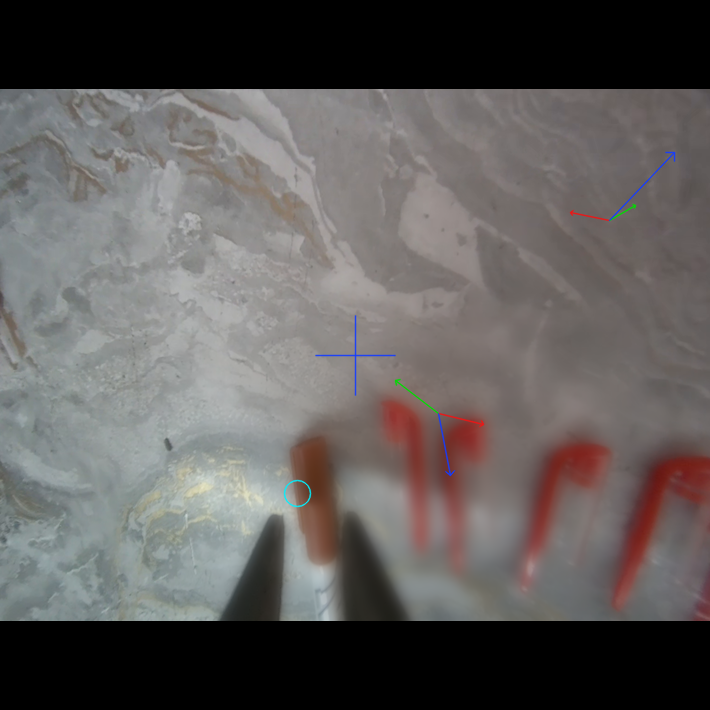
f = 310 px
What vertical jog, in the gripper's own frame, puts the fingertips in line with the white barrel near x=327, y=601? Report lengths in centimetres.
down 4.0
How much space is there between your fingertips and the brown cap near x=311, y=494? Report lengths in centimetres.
1.5
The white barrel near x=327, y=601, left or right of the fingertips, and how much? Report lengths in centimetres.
right 0.7
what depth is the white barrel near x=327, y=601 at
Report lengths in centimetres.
11.4
